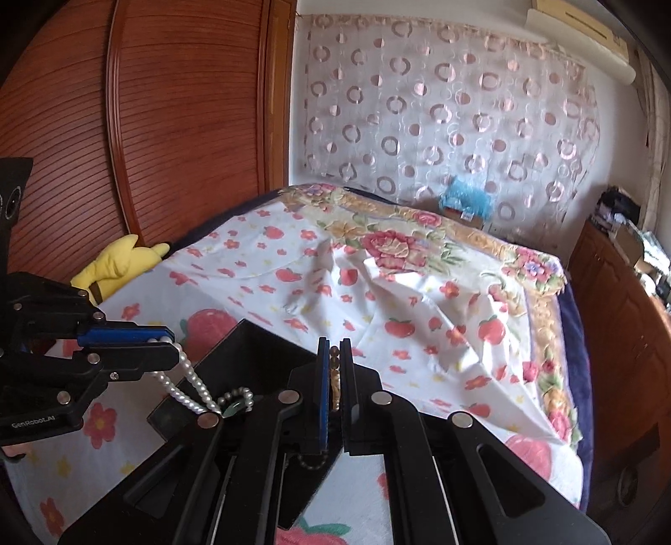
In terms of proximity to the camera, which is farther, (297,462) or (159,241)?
(159,241)

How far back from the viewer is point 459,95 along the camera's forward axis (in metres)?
1.217

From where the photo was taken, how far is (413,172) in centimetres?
170.1

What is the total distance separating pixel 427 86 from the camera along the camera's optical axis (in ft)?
4.189

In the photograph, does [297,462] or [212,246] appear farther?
[212,246]

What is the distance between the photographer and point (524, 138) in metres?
1.153

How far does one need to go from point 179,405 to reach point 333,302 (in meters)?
0.494

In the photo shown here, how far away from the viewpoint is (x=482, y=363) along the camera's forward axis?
476 millimetres

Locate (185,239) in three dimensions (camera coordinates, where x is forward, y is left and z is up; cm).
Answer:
(82.9, 54.4, 16.1)

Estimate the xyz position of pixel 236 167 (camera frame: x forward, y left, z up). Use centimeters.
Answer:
(100.2, 43.2, 51.1)

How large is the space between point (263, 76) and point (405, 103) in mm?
1030

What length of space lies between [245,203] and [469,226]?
4.282 ft

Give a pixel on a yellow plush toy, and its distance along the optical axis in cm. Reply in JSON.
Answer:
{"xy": [122, 264], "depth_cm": 44.4}

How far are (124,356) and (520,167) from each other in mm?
1979

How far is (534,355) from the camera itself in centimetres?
56.7

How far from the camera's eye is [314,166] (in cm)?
202.0

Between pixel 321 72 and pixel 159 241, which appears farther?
pixel 321 72

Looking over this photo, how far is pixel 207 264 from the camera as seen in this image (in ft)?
2.025
